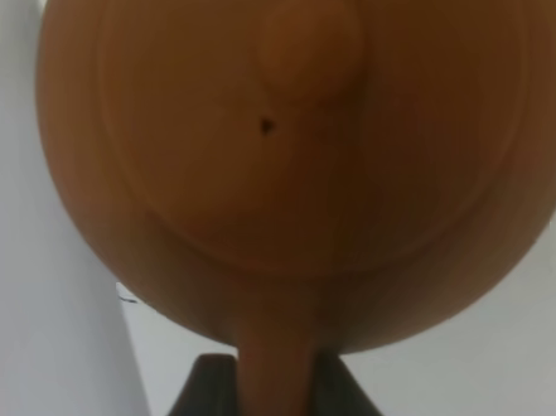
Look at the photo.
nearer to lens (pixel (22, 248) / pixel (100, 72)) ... pixel (100, 72)
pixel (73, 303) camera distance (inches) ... 13.1
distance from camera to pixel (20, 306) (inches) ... 13.0
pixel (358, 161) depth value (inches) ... 3.9
